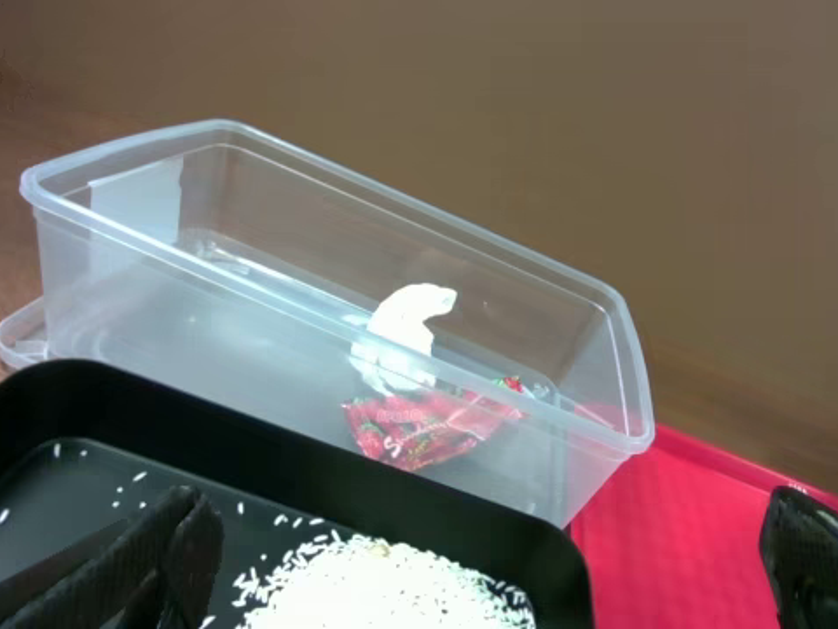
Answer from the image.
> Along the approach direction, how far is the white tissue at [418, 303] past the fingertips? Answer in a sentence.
Along the gripper's pointing direction, the white tissue at [418, 303] lies ahead of the fingertips by 0.274 m.
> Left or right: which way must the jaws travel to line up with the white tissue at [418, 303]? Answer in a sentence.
To line up with the white tissue at [418, 303], the gripper must shift left.
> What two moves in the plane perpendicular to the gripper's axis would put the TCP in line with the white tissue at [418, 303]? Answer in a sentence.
To center the white tissue at [418, 303] on the tool axis, the gripper moves 0.050 m to the left and 0.087 m down.
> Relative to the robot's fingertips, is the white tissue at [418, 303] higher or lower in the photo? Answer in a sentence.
The white tissue at [418, 303] is higher in the photo.
